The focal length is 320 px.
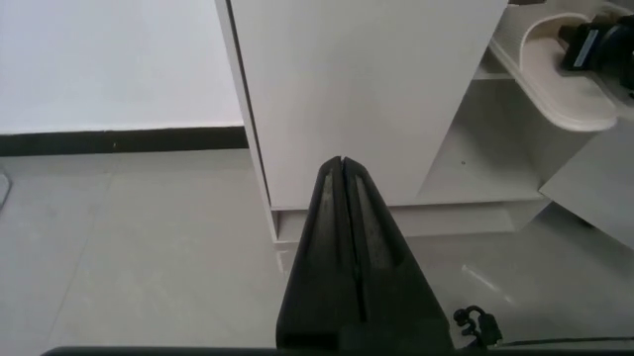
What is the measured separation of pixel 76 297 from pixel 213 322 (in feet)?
0.926

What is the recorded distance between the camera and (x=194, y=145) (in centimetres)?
83.4

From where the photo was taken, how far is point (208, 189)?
2.563 feet

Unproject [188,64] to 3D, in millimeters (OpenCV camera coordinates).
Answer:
(-254, -244, 665)

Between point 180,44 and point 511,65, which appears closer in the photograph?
point 511,65

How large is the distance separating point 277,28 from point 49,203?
755 mm

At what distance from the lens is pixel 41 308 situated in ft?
2.061

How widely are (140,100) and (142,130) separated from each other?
8.7cm

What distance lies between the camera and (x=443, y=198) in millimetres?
594

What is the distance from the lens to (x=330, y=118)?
0.419 m

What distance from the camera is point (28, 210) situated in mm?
746

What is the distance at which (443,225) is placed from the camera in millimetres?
718

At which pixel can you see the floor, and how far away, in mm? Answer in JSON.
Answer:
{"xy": [130, 246], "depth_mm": 700}

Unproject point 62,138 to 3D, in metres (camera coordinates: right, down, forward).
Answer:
(-0.609, -0.109, 0.789)

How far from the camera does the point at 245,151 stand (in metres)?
0.844

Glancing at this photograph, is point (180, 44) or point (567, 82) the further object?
point (180, 44)

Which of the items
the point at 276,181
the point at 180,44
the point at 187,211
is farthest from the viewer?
the point at 187,211

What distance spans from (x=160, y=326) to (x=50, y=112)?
0.550 m
